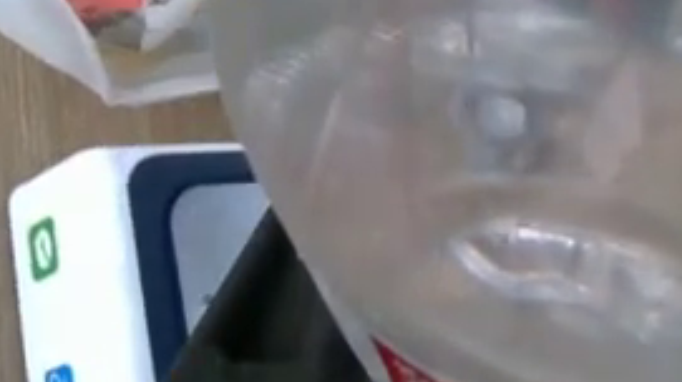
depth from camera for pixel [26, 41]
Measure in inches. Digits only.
12.1
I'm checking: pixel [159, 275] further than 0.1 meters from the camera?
yes
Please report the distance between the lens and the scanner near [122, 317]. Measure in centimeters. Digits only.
26.2
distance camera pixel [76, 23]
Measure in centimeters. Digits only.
30.0
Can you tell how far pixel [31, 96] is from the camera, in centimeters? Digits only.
32.7
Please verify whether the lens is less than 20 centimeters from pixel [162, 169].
no
